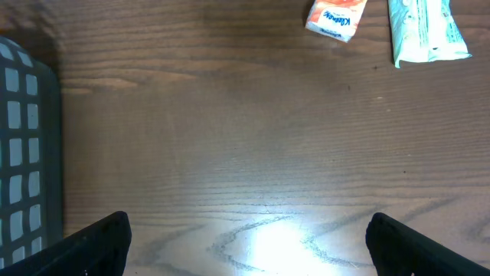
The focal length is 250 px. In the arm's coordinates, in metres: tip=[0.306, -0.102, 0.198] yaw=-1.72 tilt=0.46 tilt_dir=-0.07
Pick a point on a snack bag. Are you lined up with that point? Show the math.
Snack bag: at (334, 18)
Going straight down, the gripper lands at: (252, 166)
Error right in the image ≈ 0.086 m
Error up in the image ≈ 0.166 m
Image right, in the arm's axes = (cos(yaw), sin(yaw)) = (cos(-1.72), sin(-1.72)) = (-0.149, -0.989)
Image up, in the arm's axes = (-sin(yaw), cos(yaw)) = (0.989, -0.149)
Move = error right × image right + error up × image up = 0.086 × (-0.149, -0.989) + 0.166 × (0.989, -0.149) = (0.151, -0.110) m
New position = tip + move = (0.306, -0.102) + (0.151, -0.110) = (0.457, -0.212) m
Length of the move = √(0.151² + (-0.110)²) = 0.187 m
Lined up (within 0.02 m)? 0.187 ≥ 0.02, so no
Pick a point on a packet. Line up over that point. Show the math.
Packet: at (427, 38)
Going straight down, the gripper lands at: (252, 166)
Error right in the image ≈ 0.190 m
Error up in the image ≈ 0.146 m
Image right, in the arm's axes = (cos(yaw), sin(yaw)) = (cos(-1.72), sin(-1.72)) = (-0.149, -0.989)
Image up, in the arm's axes = (-sin(yaw), cos(yaw)) = (0.989, -0.149)
Move = error right × image right + error up × image up = 0.190 × (-0.149, -0.989) + 0.146 × (0.989, -0.149) = (0.116, -0.210) m
New position = tip + move = (0.306, -0.102) + (0.116, -0.210) = (0.422, -0.312) m
Length of the move = √(0.116² + (-0.210)²) = 0.240 m
Already lined up (within 0.02 m)? 0.240 ≥ 0.02, so no
